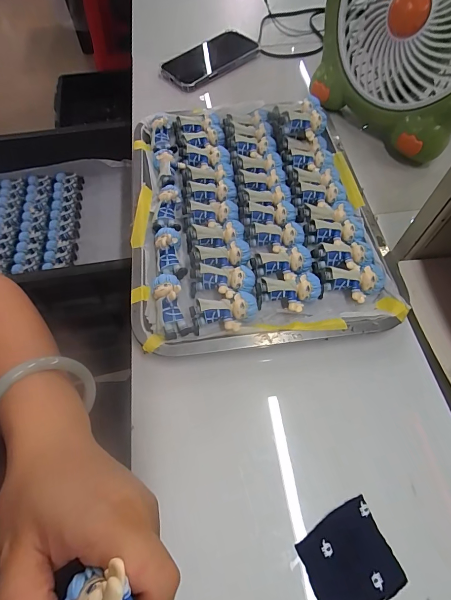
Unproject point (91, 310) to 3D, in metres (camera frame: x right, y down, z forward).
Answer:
(-0.270, 0.020, 0.669)

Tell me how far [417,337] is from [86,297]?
0.580 meters

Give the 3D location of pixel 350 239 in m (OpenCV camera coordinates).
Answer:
(0.129, -0.062, 0.342)

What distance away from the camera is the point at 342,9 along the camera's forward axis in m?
0.386

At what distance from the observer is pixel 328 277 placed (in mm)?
320

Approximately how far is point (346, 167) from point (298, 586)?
15.72 inches

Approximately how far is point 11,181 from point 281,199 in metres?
0.738

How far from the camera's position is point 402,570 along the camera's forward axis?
23.2 centimetres

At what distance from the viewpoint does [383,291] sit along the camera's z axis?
12.65 inches

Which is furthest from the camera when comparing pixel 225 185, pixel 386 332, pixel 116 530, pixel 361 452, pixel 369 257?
pixel 225 185

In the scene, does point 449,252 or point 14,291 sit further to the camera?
point 449,252

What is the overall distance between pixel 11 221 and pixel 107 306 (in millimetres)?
317

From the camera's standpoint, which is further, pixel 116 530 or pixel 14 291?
pixel 14 291

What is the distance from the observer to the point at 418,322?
298 millimetres

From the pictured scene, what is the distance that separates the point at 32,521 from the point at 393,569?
23.9 centimetres

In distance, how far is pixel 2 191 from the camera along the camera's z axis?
78.4cm

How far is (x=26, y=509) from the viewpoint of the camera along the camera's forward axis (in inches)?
5.58

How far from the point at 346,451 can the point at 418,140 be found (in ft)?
1.167

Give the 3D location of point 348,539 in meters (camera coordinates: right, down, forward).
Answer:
(0.089, 0.174, 0.240)

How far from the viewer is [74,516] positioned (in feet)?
0.439

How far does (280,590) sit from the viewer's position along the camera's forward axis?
229mm

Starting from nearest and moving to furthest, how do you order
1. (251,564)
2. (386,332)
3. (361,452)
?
(251,564), (361,452), (386,332)

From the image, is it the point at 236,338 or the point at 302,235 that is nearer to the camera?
the point at 236,338
